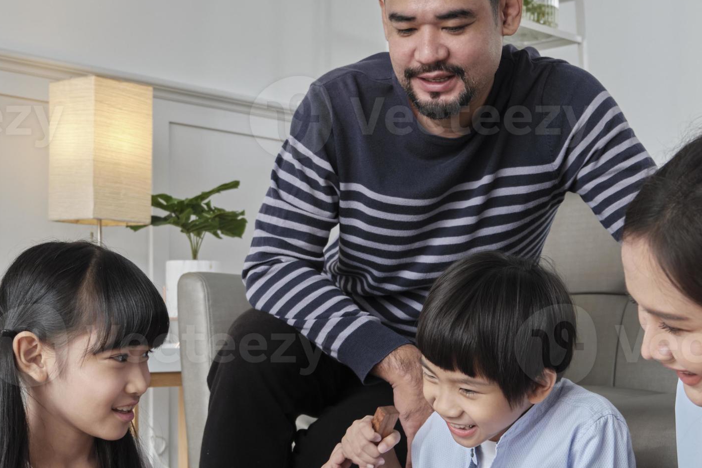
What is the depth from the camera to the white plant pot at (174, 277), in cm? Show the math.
Edges: (174, 259), (174, 318)
Physical size across the view ≈ 13.9 cm
Size in the image = 318 - 259 = 59 px
Focal length ≈ 1090 px
Distance = focal length * physical size / size in the image = 1090 * 13.9 / 59 = 256.8 cm
